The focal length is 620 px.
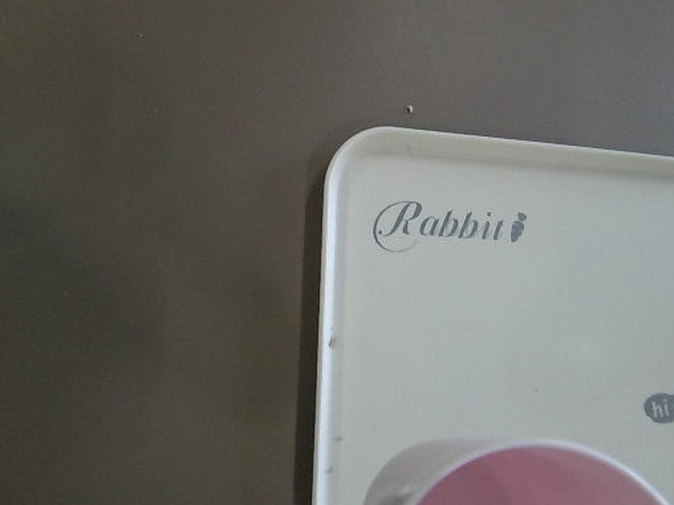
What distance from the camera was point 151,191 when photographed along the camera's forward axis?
29.8 cm

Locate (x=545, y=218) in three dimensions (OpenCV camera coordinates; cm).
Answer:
(11.6, -1.9, 34.6)

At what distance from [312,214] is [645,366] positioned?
0.21 metres

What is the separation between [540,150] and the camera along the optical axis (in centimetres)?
34.4

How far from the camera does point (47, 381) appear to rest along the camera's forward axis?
27.7 centimetres

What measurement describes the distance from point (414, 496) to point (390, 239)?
0.517ft

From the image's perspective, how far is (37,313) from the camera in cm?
28.0

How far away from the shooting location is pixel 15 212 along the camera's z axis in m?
0.28

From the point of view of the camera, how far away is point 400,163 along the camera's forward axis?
32.9cm

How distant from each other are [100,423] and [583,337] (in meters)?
0.25

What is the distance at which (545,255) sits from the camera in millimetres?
343

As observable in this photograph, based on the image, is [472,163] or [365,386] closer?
[365,386]

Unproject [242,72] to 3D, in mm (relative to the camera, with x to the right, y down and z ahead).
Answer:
(-49, -93, 315)

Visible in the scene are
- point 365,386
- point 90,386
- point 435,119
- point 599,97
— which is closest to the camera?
point 90,386

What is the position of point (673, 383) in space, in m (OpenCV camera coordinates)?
(0.191, 0.074, 0.353)

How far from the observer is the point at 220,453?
0.957ft

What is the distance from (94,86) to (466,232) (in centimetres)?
20.3

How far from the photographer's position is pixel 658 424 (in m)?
0.35

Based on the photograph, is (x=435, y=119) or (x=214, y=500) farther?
(x=435, y=119)

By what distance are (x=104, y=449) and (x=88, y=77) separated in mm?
177

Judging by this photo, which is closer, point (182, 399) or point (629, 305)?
point (182, 399)

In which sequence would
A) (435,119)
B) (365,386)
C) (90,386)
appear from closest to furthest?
(90,386)
(365,386)
(435,119)

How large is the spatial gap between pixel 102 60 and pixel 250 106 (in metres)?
0.07
